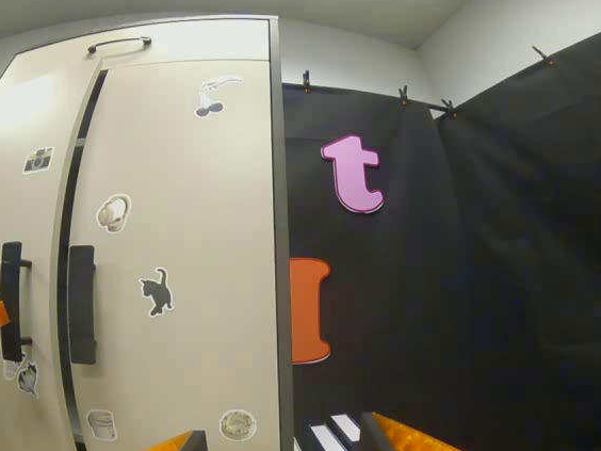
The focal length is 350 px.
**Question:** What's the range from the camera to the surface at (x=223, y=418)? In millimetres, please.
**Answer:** 326 millimetres

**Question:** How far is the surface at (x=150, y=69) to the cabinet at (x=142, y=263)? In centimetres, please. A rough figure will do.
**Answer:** 35 centimetres

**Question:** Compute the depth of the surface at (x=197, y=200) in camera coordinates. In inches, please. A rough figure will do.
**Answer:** 16 inches

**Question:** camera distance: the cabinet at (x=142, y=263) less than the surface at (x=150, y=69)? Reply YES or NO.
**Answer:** YES

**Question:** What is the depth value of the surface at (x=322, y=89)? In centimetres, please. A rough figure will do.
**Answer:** 114 centimetres

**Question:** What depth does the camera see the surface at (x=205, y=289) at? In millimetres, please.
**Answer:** 367 millimetres

